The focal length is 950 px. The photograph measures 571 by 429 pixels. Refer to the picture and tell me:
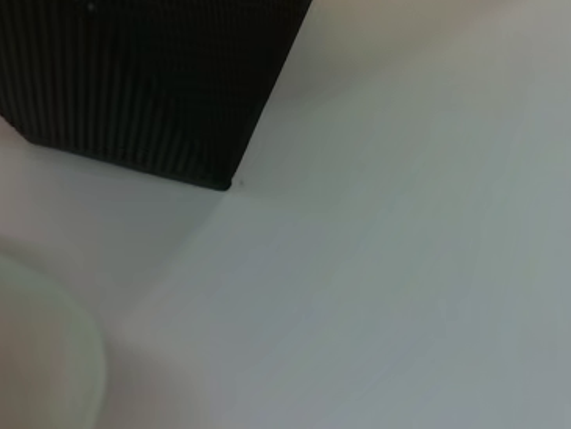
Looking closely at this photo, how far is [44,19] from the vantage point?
206 millimetres

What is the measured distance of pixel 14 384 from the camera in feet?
0.82

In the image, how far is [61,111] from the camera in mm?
255

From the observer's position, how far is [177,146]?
25.1 cm

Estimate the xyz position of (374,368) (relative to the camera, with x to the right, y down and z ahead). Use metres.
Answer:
(0.022, 0.039, 0.237)

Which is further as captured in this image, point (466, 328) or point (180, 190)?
point (180, 190)

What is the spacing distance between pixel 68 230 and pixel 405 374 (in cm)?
11.1

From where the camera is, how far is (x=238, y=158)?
272 millimetres

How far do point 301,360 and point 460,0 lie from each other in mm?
116

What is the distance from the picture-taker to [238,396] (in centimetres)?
24.5

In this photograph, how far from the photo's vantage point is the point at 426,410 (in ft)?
0.75

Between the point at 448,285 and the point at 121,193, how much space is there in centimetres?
10.2

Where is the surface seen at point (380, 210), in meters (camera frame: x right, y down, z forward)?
(0.026, -0.001, 0.256)

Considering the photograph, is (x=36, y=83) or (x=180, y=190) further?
(x=180, y=190)

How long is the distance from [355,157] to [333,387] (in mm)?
66

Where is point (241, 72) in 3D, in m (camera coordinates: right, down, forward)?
(-0.012, -0.039, 0.259)

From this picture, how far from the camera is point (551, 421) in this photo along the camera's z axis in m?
0.22

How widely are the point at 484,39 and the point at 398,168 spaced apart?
0.05m

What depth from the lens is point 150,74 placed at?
0.22 meters

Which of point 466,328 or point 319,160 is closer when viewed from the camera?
point 466,328

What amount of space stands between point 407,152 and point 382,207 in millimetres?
18
